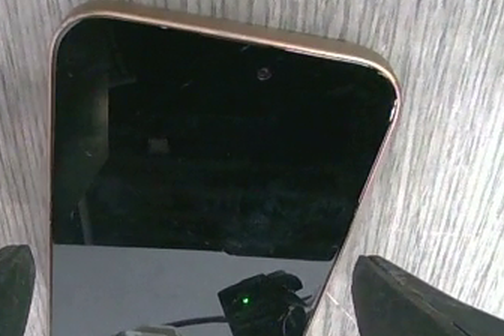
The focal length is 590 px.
distance, fingertips to the phone at pixel x=218, y=144: 3.3 cm.
